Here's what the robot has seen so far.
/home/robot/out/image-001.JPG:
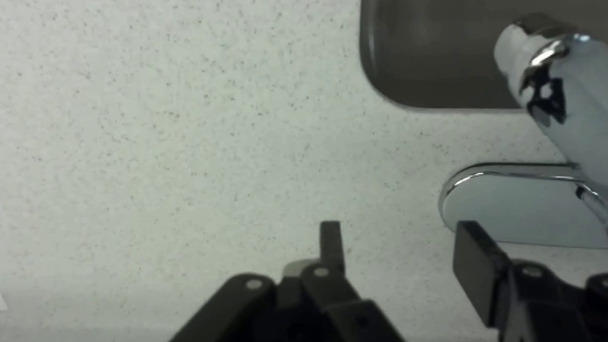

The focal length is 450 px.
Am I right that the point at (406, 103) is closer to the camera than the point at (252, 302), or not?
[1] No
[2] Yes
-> [1] No
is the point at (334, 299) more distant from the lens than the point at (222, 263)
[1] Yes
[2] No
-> [2] No
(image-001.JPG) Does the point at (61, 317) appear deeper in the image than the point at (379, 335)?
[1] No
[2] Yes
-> [2] Yes
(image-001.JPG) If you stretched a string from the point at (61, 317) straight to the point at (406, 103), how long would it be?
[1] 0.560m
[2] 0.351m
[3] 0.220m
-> [2] 0.351m
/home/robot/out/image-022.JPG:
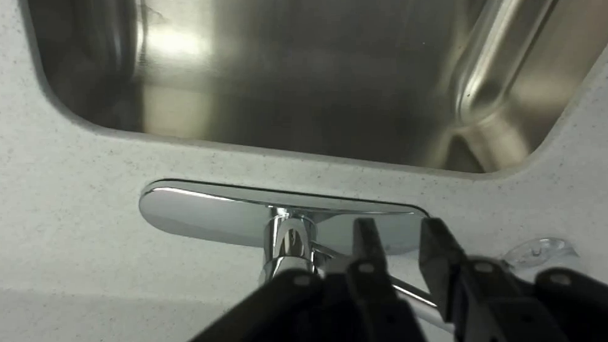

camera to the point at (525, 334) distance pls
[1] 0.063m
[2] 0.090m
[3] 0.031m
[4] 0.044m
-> [2] 0.090m
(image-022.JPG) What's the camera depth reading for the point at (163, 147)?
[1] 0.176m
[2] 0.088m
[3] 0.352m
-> [3] 0.352m
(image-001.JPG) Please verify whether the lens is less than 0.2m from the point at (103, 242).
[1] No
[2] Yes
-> [1] No
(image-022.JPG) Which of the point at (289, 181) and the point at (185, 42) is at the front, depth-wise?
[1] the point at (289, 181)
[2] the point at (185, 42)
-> [1] the point at (289, 181)
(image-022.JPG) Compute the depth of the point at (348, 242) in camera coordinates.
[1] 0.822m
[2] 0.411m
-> [2] 0.411m
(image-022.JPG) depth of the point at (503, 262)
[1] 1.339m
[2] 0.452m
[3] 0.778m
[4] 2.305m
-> [2] 0.452m
